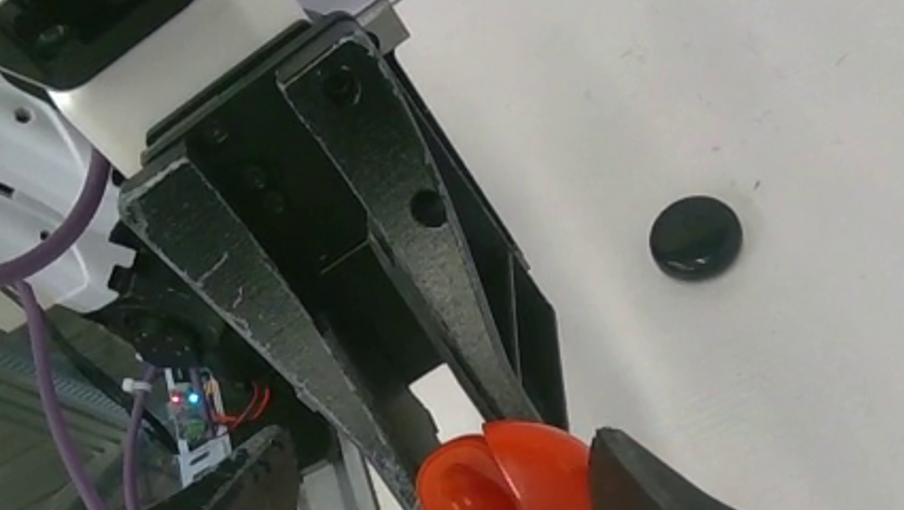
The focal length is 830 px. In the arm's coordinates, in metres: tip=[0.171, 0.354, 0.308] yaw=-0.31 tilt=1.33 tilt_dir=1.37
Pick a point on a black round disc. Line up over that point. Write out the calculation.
Black round disc: at (694, 232)
Going straight down, the gripper lands at: (481, 469)
Gap right in the picture ≈ 0.030 m
Gap up in the picture ≈ 0.194 m
Picture right, in the arm's axes = (cos(yaw), sin(yaw)) = (cos(-0.31), sin(-0.31)) = (0.952, -0.305)
Picture up, in the arm's axes = (-sin(yaw), cos(yaw)) = (0.305, 0.952)
Move = gap right × picture right + gap up × picture up = 0.030 × (0.952, -0.305) + 0.194 × (0.305, 0.952) = (0.088, 0.176) m
Target = tip + move = (0.171, 0.354) + (0.088, 0.176) = (0.259, 0.530) m
Length of the move = √(0.088² + 0.176²) = 0.197 m
Lined up to begin with (within 0.02 m)? 0.197 ≥ 0.02, so no
